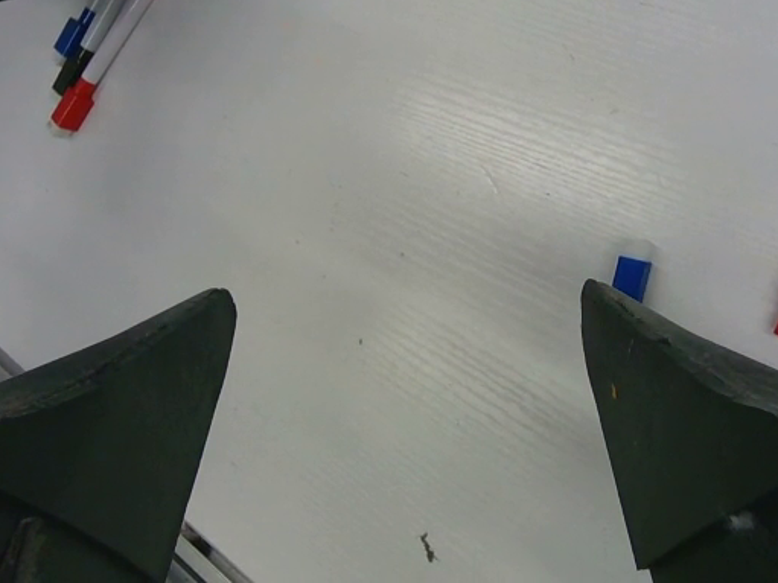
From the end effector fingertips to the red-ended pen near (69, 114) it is 30.9 centimeters.
